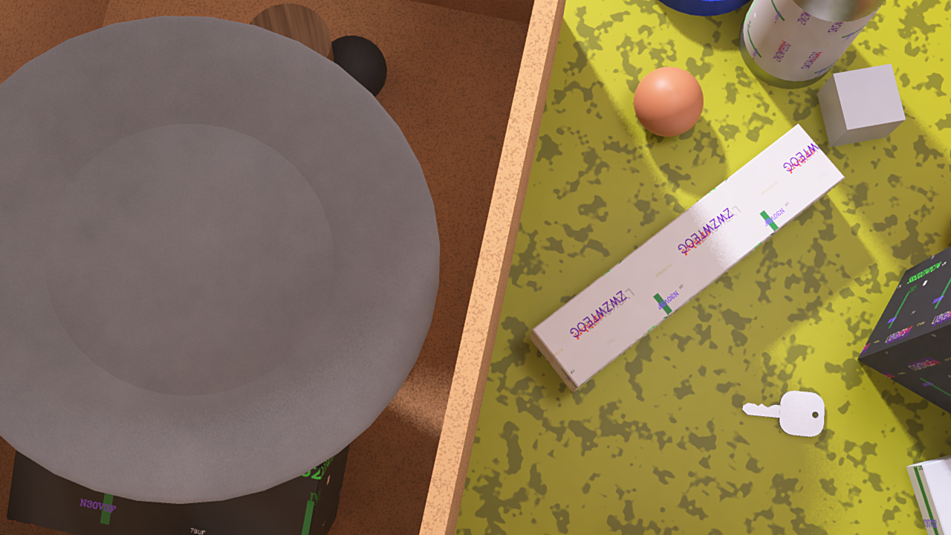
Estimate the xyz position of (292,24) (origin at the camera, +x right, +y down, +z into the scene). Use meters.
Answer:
(-0.106, -0.141, 0.694)

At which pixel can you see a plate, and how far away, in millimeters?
(203, 259), 546 millimeters

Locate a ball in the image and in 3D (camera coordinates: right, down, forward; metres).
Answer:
[669, 101], at (0.116, -0.100, 0.718)

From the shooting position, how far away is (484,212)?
74.5 centimetres

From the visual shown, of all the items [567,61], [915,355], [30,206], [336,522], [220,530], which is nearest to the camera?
[30,206]

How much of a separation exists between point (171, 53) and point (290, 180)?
0.08m

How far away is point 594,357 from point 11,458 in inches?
13.94

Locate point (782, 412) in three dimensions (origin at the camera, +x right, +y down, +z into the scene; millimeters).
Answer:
(185, 87, 720)

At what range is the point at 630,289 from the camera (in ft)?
2.29

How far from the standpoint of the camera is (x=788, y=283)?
739 mm

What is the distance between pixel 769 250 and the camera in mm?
743

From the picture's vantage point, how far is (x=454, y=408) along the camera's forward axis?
0.51 meters

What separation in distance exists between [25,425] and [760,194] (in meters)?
0.42

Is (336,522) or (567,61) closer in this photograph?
(336,522)

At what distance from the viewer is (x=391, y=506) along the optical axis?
0.71 m

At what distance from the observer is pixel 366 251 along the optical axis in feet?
1.83

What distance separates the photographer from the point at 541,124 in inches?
29.89

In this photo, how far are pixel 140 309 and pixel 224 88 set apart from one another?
0.11m

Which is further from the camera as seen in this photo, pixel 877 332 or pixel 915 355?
pixel 877 332
